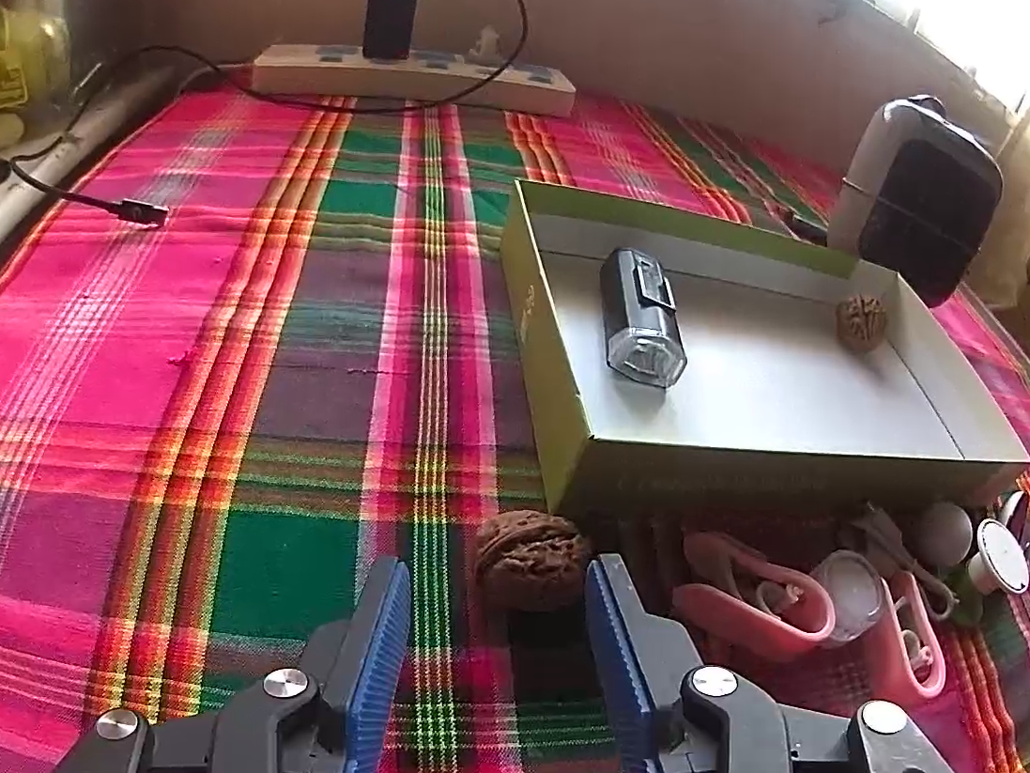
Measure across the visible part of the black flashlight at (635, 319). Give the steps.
Actual size ≈ 2.8 cm
Edges: (603, 323), (675, 316)
Size in the image = √((675 − 603)² + (323 − 316)²) = 72 px
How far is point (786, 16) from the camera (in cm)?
43.6
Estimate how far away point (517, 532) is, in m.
0.136
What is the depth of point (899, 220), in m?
0.298
